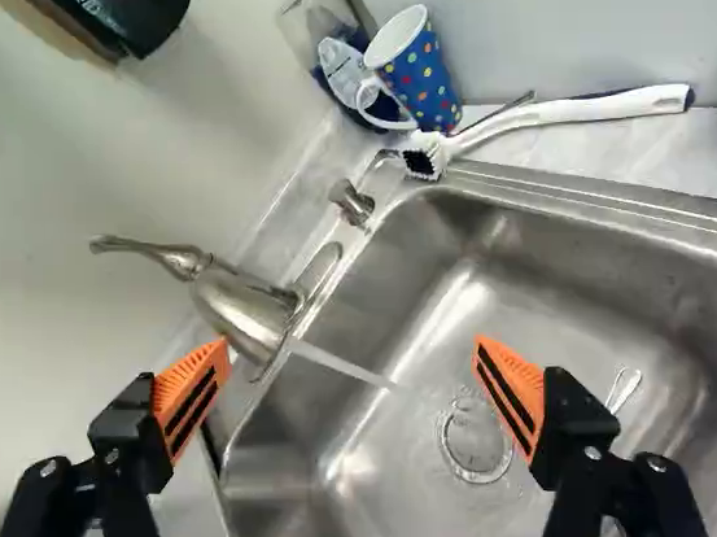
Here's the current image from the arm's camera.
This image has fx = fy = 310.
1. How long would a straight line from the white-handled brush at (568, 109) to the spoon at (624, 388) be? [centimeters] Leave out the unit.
33.9
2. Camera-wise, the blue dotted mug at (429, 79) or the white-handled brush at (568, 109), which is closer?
white-handled brush
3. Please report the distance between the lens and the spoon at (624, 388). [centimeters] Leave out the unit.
38.7
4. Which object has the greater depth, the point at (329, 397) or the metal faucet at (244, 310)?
point at (329, 397)
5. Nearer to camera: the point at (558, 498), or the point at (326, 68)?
point at (558, 498)
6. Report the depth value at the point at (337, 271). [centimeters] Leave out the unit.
47.4
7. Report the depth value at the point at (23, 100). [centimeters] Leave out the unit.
31.0
